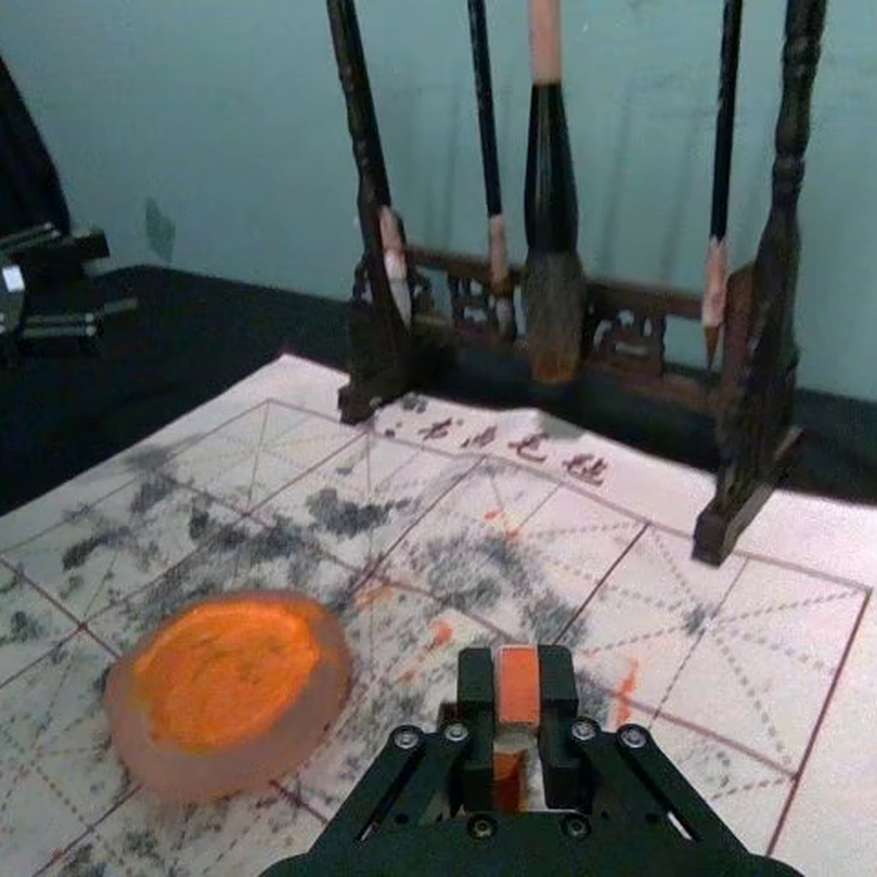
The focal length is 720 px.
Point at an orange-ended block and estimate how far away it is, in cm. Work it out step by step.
Position in the image: (517, 698)
Opposite edges: (518, 645), (518, 724)
Size in the image = 724 − 645 = 79 px
Actual size ≈ 1.7 cm
Distance from the camera = focal length × actual size / size in the image = 720 × 1.7 / 79 = 15.5 cm
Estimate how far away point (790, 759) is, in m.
0.243
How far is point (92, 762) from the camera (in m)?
0.280
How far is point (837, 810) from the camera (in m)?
0.227
